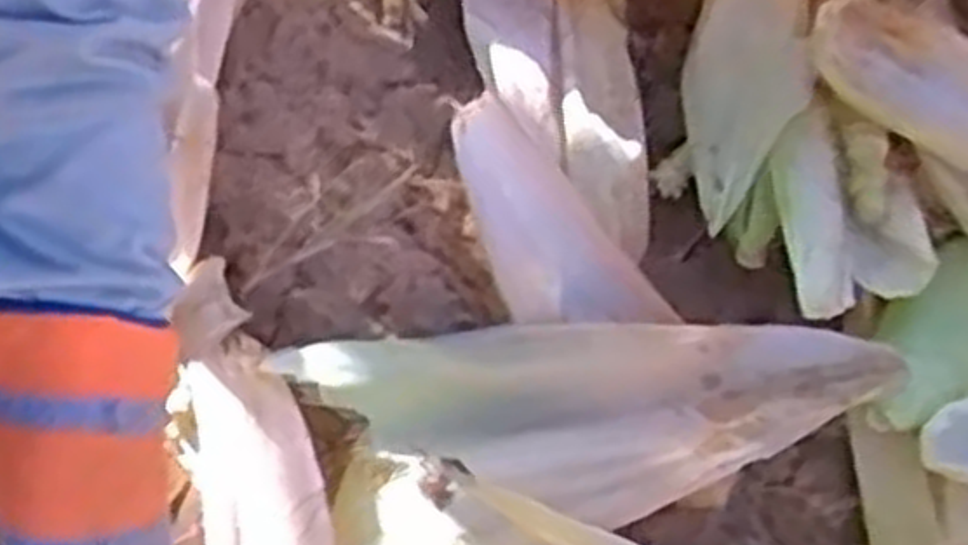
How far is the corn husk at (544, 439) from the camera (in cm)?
51.7
